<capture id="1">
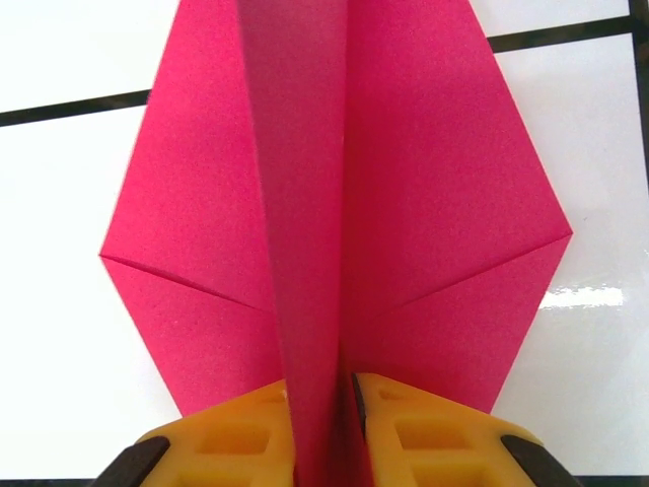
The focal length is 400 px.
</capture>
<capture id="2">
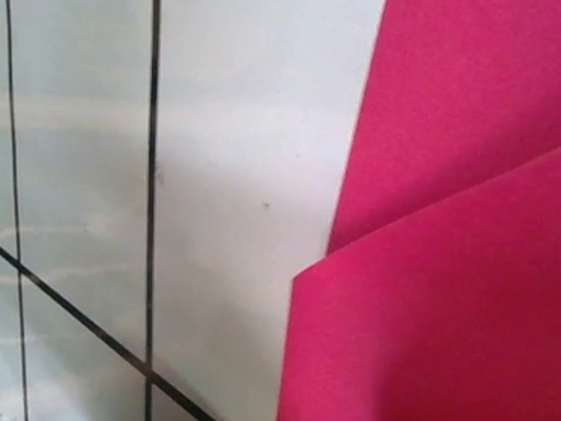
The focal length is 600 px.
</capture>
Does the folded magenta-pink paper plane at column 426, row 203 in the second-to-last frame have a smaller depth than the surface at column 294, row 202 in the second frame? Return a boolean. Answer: True
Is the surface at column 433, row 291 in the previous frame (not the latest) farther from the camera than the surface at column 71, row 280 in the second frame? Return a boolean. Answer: False
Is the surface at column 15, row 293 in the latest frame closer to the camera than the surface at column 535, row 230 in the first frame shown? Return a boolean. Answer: False
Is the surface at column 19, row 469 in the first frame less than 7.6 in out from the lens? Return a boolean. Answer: True
